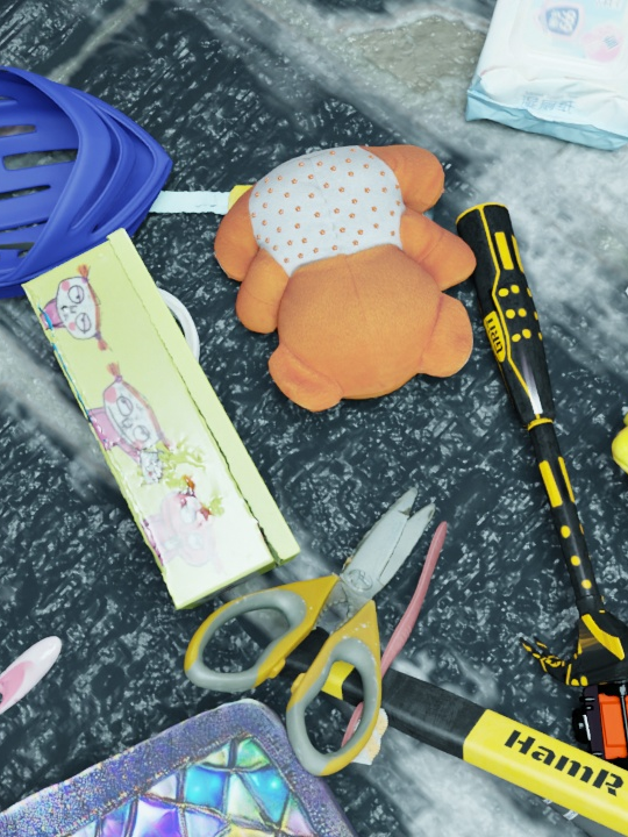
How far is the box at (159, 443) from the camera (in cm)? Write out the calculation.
Endpoints: (75, 256), (239, 582)
Actual span ≈ 22.8 cm
Span in pixels = √((239 - 75)² + (582 - 256)²) = 365 px
Focal length ≈ 1070 px
Distance from the camera = focal length · actual span / span in pixels = 1070 · 22.8 / 365 = 66.8 cm
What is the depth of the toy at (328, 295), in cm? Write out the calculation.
Endpoints: (309, 153), (391, 392)
Actual span ≈ 16.6 cm
Span in pixels = √((391 - 309)² + (392 - 153)²) = 253 px
Distance from the camera = focal length · actual span / span in pixels = 1070 · 16.6 / 253 = 70.2 cm
